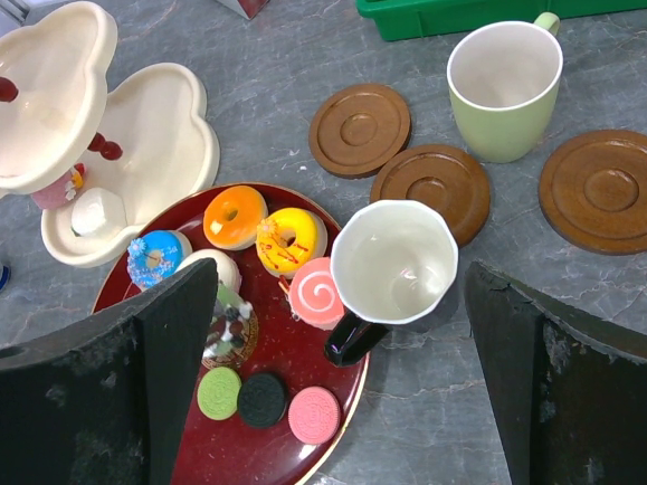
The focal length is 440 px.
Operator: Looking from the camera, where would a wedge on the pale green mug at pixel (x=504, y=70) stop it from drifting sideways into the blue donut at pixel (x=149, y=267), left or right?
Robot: left
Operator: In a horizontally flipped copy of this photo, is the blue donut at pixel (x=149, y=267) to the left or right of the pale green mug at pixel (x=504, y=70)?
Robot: right
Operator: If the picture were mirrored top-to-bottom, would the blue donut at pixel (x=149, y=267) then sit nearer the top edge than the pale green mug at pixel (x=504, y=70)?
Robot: yes
